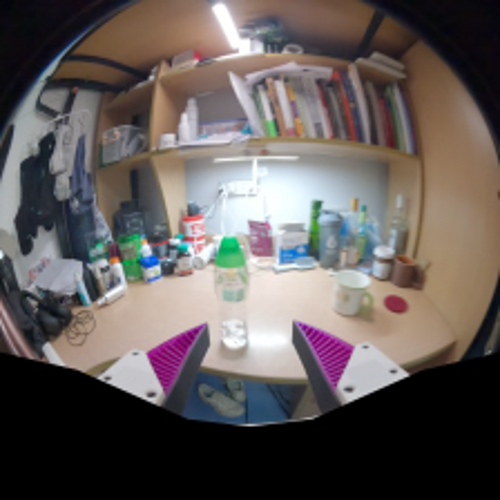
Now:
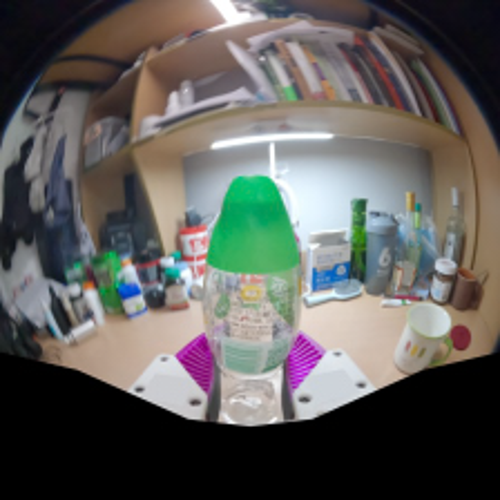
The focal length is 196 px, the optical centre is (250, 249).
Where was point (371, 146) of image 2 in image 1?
[336, 157]
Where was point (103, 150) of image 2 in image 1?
[122, 152]
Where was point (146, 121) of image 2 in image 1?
[164, 137]
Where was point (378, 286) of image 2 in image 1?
[327, 262]
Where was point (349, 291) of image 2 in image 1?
[306, 264]
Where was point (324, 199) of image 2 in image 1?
[294, 198]
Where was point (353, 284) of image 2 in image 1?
[310, 260]
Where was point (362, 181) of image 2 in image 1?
[325, 185]
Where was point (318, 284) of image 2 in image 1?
[284, 258]
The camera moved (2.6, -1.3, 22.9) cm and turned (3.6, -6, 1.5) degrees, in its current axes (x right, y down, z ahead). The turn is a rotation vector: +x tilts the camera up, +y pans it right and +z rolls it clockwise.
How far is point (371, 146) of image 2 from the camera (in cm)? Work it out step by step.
Match in image 1: (336, 157)
Lens distortion: too large to triangulate
Depth ≈ 57.5 cm
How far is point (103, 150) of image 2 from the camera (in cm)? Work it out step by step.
Match in image 1: (122, 152)
Lens distortion: too large to triangulate
Depth ≈ 46.3 cm
